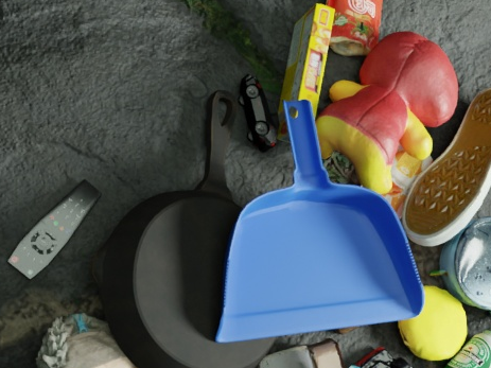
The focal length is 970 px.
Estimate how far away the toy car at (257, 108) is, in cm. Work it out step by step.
Edge pixels: (247, 73), (266, 151)
True span ≈ 9.5 cm
Span in the image = √((266 − 247)² + (151 − 73)²) = 80 px
Depth = focal length × true span / span in the image = 970 × 9.5 / 80 = 115.2 cm
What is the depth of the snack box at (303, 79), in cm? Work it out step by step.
Edge pixels: (309, 9), (285, 135)
True span ≈ 15.3 cm
Span in the image = √((309 − 285)² + (135 − 9)²) = 128 px
Depth = focal length × true span / span in the image = 970 × 15.3 / 128 = 115.9 cm
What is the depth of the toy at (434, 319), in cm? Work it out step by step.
Edge pixels: (455, 298), (414, 355)
True span ≈ 8.7 cm
Span in the image = √((455 − 414)² + (355 − 298)²) = 70 px
Depth = focal length × true span / span in the image = 970 × 8.7 / 70 = 120.6 cm
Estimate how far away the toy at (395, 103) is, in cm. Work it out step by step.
Edge pixels: (324, 156), (441, 48)
True span ≈ 19.2 cm
Span in the image = √((441 − 324)² + (156 − 48)²) = 159 px
Depth = focal length × true span / span in the image = 970 × 19.2 / 159 = 117.1 cm
